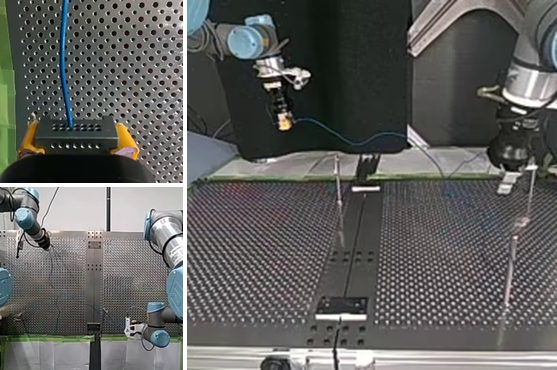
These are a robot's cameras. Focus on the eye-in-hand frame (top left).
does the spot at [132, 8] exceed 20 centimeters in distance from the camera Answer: yes
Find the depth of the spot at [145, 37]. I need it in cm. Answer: 37.2
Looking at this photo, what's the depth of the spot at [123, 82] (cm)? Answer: 39.7
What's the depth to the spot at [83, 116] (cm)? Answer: 41.6
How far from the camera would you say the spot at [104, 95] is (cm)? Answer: 40.3
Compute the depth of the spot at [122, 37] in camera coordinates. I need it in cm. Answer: 37.5
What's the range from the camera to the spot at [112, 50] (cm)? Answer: 38.1
